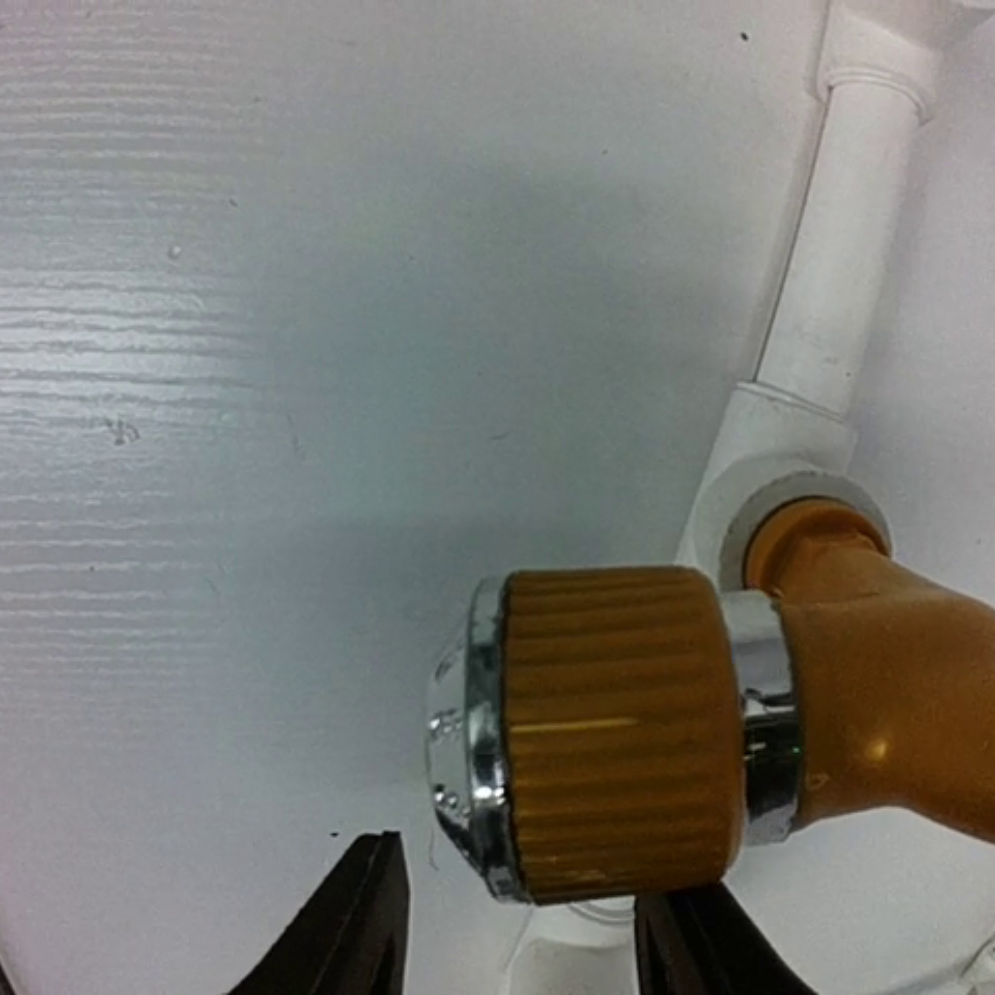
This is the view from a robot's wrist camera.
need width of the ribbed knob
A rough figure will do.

1 inch

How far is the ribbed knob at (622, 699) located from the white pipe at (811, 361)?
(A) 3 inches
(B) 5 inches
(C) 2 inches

B

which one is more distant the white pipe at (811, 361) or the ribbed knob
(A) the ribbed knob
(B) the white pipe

B

